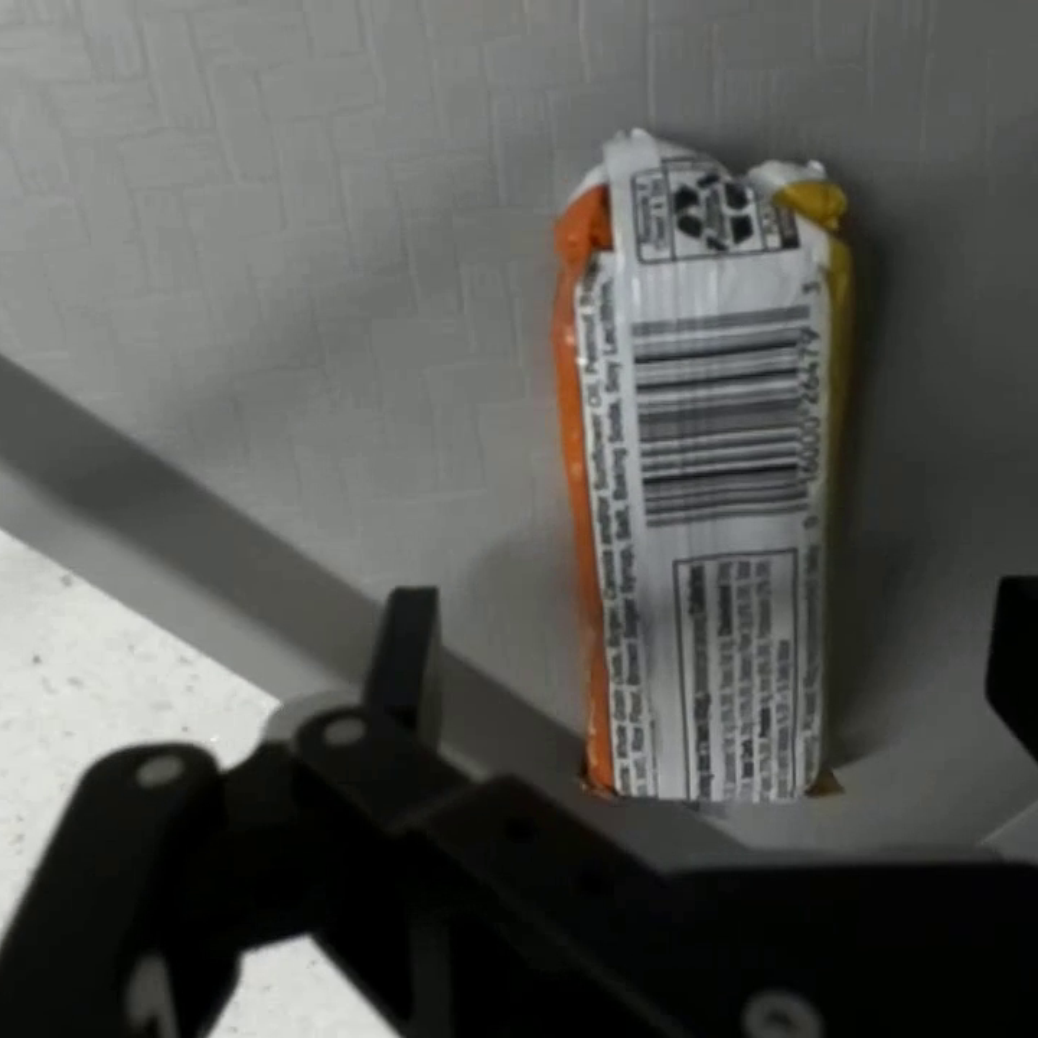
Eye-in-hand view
Any idea how wide the orange-edged bar is?
1. 1.6in
2. 0.5in
3. 0.9in
4. 2.9in
Answer: 1. 1.6in
Whats the length of the orange-edged bar
1. 4.2in
2. 2.4in
3. 7.5in
4. 1.4in
Answer: 1. 4.2in
Depth to the orange-edged bar, please.
1. 6.2in
2. 12.1in
Answer: 1. 6.2in
